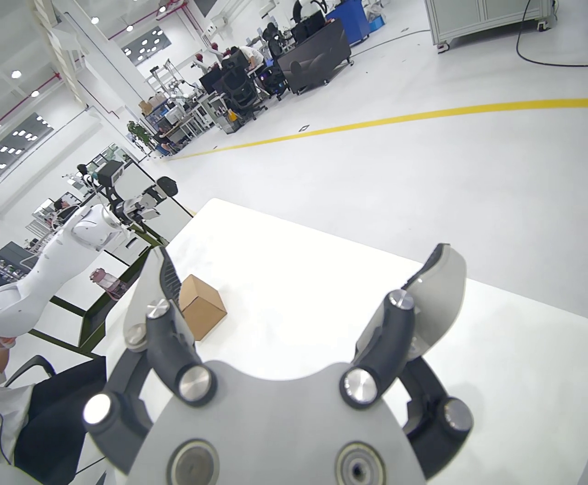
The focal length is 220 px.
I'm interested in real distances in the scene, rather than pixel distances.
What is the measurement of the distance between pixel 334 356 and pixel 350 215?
1.13m

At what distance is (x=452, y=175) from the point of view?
1124mm

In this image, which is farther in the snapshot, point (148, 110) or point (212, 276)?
point (148, 110)

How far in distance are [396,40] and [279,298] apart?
4489 mm

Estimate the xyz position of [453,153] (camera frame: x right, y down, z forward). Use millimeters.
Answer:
(933, -419, 1217)

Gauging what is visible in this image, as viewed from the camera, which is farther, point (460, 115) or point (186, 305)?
point (460, 115)

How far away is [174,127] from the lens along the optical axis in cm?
496.4

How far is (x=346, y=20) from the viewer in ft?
11.72

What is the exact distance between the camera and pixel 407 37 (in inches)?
122.22

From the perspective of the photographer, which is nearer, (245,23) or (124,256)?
(124,256)

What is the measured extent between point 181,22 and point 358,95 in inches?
257.48

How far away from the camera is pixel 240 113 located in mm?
3953

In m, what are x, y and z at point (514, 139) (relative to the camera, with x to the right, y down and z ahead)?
(1.162, -0.447, 1.046)

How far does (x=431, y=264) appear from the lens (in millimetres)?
82

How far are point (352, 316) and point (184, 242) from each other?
671 mm

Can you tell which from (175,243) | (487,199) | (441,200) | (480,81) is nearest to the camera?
(175,243)

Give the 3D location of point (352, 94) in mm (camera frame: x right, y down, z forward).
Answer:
(752, -1610, 2629)

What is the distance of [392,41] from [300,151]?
2.75m

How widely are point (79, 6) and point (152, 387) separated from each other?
7.11 m

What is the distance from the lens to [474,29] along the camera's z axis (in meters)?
1.90

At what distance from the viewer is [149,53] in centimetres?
562.2

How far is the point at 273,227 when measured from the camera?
21.85 inches

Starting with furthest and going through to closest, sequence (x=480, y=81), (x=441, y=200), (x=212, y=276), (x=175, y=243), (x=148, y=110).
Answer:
(x=148, y=110) → (x=480, y=81) → (x=441, y=200) → (x=175, y=243) → (x=212, y=276)
